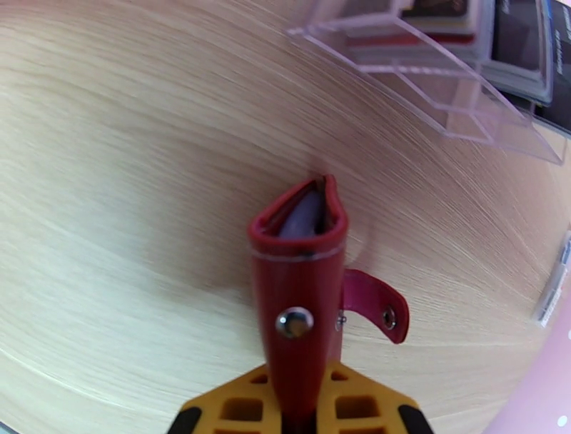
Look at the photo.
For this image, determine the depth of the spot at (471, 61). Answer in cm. 7.0 cm
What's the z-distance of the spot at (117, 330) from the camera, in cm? 10.5 cm
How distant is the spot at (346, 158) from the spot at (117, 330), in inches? 4.8 in
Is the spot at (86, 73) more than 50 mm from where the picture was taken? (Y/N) Y
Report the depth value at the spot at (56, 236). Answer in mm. 88 mm
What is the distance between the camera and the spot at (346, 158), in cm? 12.1 cm
